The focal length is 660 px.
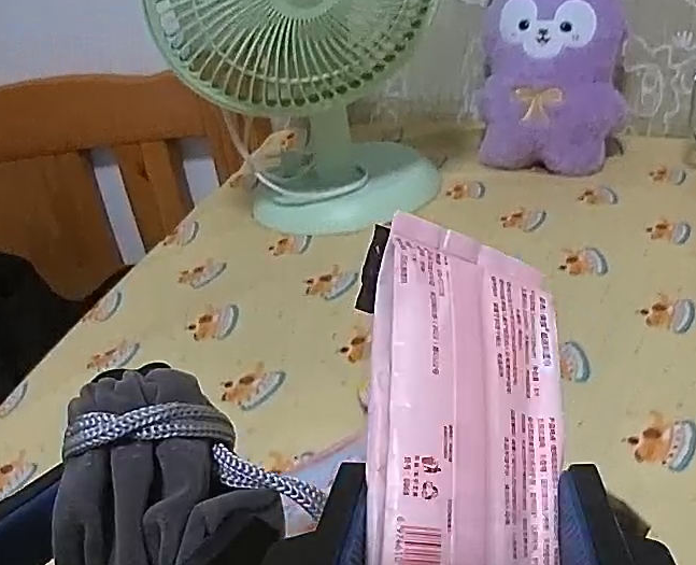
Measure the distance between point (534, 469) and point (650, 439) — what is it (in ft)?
0.727

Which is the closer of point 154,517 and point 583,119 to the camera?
point 154,517

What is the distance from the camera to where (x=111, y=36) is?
78.5 centimetres

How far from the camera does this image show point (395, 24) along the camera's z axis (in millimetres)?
458

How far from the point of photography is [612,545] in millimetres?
86

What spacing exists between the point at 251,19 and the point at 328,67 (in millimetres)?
66

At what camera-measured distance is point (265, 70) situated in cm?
44.2

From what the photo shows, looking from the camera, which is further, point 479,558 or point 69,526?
point 69,526

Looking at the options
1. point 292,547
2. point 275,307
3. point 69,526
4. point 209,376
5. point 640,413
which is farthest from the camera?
point 275,307

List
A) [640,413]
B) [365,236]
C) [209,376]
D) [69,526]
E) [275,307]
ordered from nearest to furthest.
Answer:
[69,526], [640,413], [209,376], [275,307], [365,236]

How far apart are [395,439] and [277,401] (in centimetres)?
27.6

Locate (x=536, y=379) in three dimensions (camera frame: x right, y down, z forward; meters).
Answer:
(0.036, 0.019, 0.122)

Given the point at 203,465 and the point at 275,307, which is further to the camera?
the point at 275,307

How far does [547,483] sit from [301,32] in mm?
382

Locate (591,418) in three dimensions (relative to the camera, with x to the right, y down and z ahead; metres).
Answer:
(0.123, 0.069, 0.318)

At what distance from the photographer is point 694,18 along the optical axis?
0.562 m

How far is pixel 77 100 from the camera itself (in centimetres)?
82.4

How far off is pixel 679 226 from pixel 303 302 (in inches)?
11.52

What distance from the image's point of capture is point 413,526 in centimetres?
10.0

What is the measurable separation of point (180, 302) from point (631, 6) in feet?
1.661

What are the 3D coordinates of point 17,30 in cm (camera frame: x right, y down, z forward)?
(-48.8, -35.9, 82.4)

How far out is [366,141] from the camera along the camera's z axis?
0.699 metres

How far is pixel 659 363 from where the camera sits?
1.124 ft
